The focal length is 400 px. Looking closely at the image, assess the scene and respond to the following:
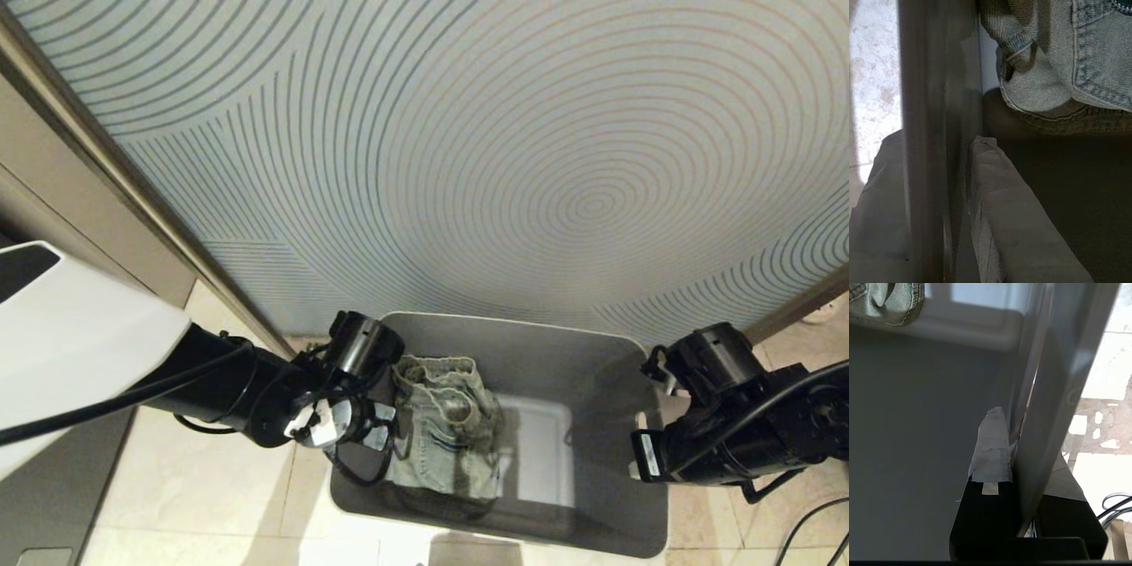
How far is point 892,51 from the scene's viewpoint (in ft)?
1.527

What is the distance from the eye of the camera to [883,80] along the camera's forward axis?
1.566 feet

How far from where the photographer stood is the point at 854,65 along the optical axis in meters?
0.466

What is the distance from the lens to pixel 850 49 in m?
0.459
